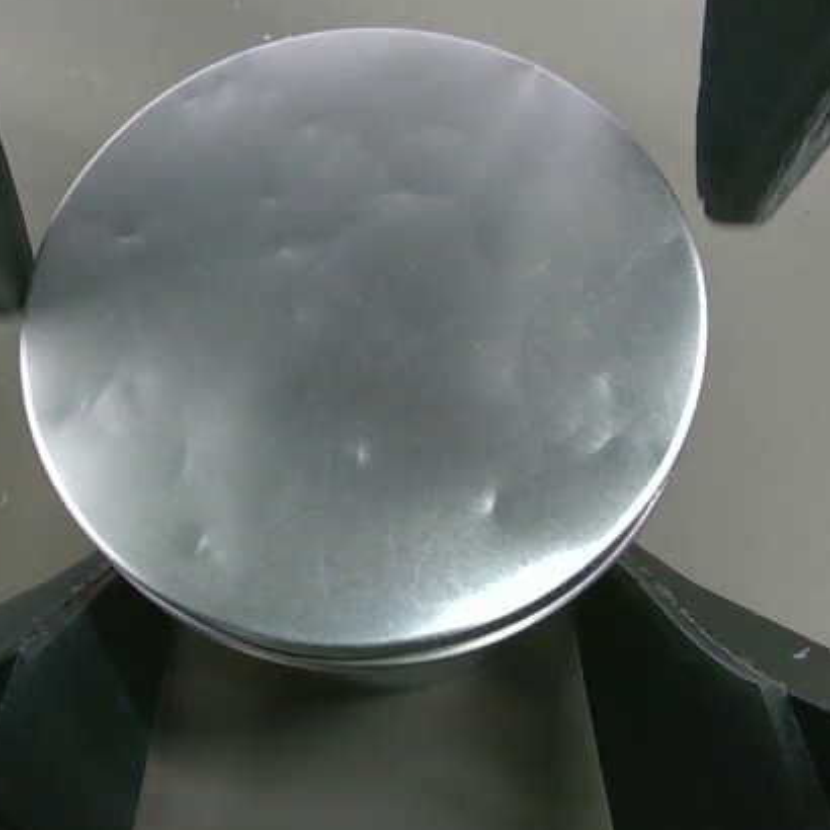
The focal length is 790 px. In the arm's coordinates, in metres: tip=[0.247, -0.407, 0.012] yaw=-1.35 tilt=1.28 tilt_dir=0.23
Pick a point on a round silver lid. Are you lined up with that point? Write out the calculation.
Round silver lid: pixel (367, 324)
Going straight down, the gripper lands at: (371, 540)
Offset right in the image ~ 0.002 m
Offset up in the image ~ 0.005 m
Image right, in the arm's axes = (cos(yaw), sin(yaw)) = (cos(-1.35), sin(-1.35)) = (0.219, -0.976)
Image up, in the arm's axes = (-sin(yaw), cos(yaw)) = (0.976, 0.219)
Move = offset right * image right + offset up * image up = 0.002 * (0.219, -0.976) + 0.005 * (0.976, 0.219) = (0.005, -0.001) m
New position = tip + move = (0.247, -0.407) + (0.005, -0.001) = (0.252, -0.408) m
Distance to move = sqrt(0.005**2 + (-0.001)**2) = 0.005 m
Lined up (within 0.02 m)? 0.005 < 0.02, so yes
